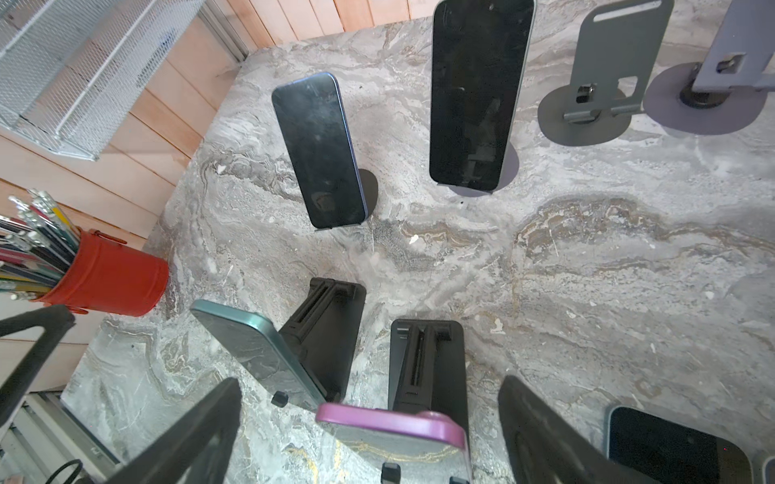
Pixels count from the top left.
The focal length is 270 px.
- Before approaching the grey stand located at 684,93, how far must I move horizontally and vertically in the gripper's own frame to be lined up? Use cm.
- 30.4 cm right, 8.8 cm up
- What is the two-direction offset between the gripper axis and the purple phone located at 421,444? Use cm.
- 2.2 cm right, 4.5 cm down
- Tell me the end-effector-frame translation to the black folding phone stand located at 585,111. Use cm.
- 20.1 cm right, 7.4 cm up, 21.9 cm forward
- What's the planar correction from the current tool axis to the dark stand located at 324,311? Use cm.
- 5.0 cm left, 9.5 cm down
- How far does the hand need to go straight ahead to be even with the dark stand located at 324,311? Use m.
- 0.151 m
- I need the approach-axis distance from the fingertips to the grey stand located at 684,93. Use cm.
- 23.6 cm
